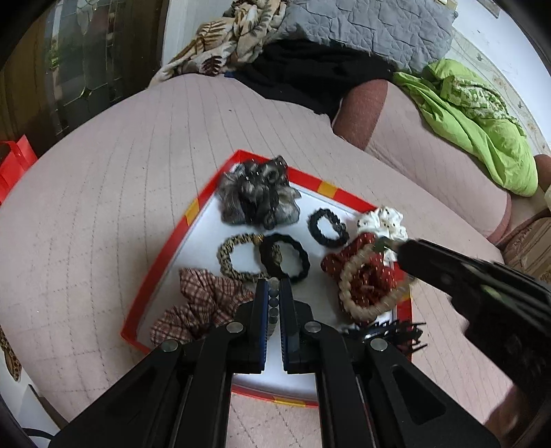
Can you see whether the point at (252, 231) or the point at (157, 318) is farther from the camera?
point at (252, 231)
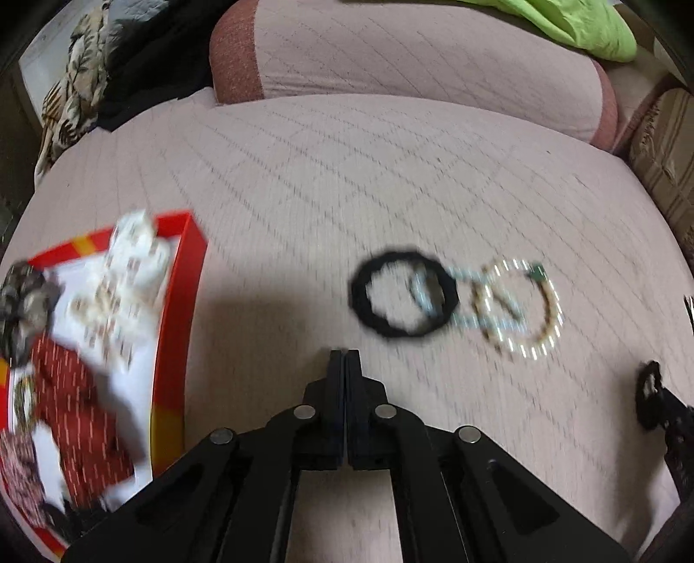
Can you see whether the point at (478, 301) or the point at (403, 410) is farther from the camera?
point at (478, 301)
